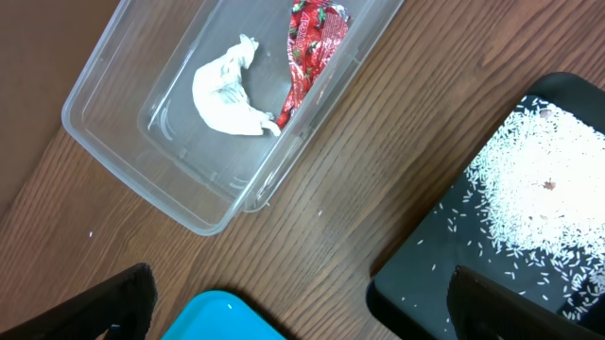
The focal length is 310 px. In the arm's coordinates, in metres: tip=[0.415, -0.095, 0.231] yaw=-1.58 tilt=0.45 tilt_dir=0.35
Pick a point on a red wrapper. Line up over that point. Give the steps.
Red wrapper: at (318, 31)
Spot straight below the gripper: (337, 199)
Offset right in the image ≈ -0.018 m
Offset up in the image ≈ 0.165 m
Image right, in the arm's axes = (cos(yaw), sin(yaw)) = (cos(-1.58), sin(-1.58)) = (-0.009, -1.000)
Image up, in the arm's axes = (-sin(yaw), cos(yaw)) = (1.000, -0.009)
Move = offset right · image right + offset up · image up = -0.018 · (-0.009, -1.000) + 0.165 · (1.000, -0.009) = (0.165, 0.017) m
Target = tip + move = (0.415, -0.095) + (0.165, 0.017) = (0.580, -0.078) m
Distance to move = √(0.165² + 0.017²) = 0.166 m
Lined up already (within 0.02 m)? 0.166 ≥ 0.02, so no
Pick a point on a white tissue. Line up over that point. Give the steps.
White tissue: at (230, 116)
Spot straight below the gripper: (337, 199)
Offset right in the image ≈ -0.107 m
Offset up in the image ≈ 0.085 m
Image right, in the arm's axes = (cos(yaw), sin(yaw)) = (cos(-1.58), sin(-1.58)) = (-0.009, -1.000)
Image up, in the arm's axes = (-sin(yaw), cos(yaw)) = (1.000, -0.009)
Move = offset right · image right + offset up · image up = -0.107 · (-0.009, -1.000) + 0.085 · (1.000, -0.009) = (0.086, 0.106) m
Target = tip + move = (0.415, -0.095) + (0.086, 0.106) = (0.501, 0.011) m
Distance to move = √(0.086² + 0.106²) = 0.136 m
Lined up already (within 0.02 m)? 0.136 ≥ 0.02, so no
